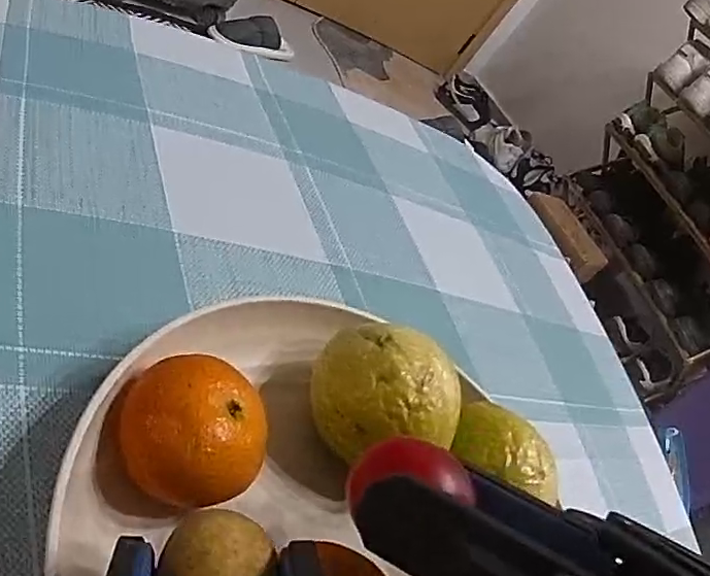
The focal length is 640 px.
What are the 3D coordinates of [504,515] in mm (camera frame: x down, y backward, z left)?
(57, -154, -41)

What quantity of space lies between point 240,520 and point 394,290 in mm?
209

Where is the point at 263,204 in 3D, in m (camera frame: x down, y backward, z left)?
(-0.040, -0.298, 0.042)

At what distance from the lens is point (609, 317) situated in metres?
1.68

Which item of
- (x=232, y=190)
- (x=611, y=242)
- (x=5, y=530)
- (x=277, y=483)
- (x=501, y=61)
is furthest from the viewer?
(x=501, y=61)

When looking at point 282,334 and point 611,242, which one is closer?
point 282,334

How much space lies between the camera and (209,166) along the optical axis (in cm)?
29.2

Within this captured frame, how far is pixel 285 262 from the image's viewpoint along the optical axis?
0.28 metres

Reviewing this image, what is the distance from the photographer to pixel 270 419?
0.20 m

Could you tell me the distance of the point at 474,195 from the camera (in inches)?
18.80

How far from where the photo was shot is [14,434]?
0.498 ft

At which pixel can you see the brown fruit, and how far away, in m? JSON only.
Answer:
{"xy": [215, 573], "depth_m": 0.107}

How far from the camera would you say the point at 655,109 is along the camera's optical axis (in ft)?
5.64

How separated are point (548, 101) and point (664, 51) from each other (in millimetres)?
542

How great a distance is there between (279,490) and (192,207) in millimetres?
132

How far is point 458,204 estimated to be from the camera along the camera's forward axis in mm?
445

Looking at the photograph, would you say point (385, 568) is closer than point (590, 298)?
Yes

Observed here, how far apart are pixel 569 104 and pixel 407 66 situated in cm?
64.9

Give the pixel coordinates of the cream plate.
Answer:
(69, 532)
